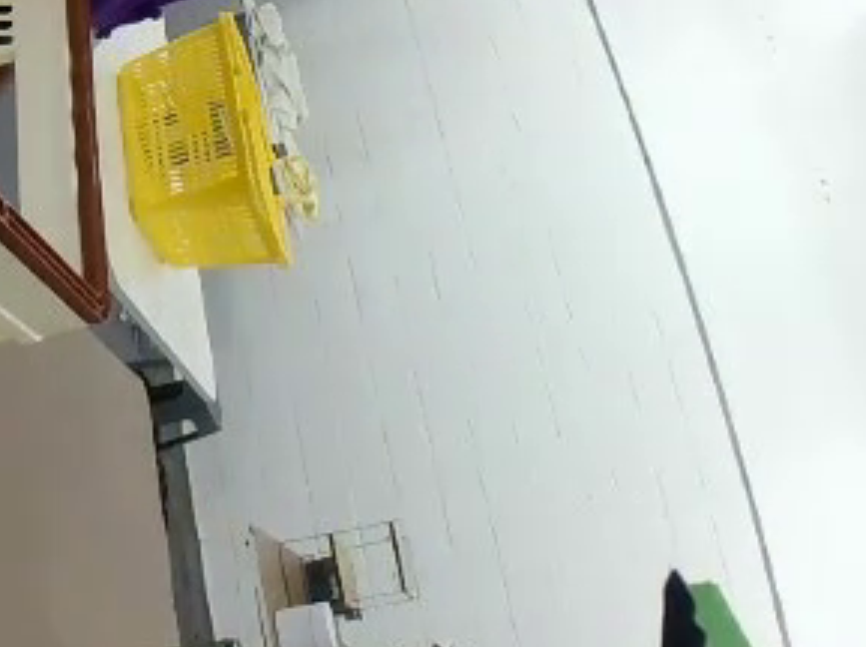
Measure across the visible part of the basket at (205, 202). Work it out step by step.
Actual size ≈ 34.5 cm
Opposite edges: (178, 39), (218, 263)
Size in pixels = √((218 − 178)² + (263 − 39)²) = 228 px
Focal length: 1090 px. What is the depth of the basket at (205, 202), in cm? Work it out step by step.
Distance = focal length × actual size ÷ size in pixels = 1090 × 34.5 ÷ 228 = 164.9 cm
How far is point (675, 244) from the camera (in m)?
4.252
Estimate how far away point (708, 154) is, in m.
4.304
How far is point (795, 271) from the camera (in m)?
4.096
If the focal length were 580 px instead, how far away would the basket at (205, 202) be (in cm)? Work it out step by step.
Distance = focal length × actual size ÷ size in pixels = 580 × 34.5 ÷ 228 = 87.8 cm
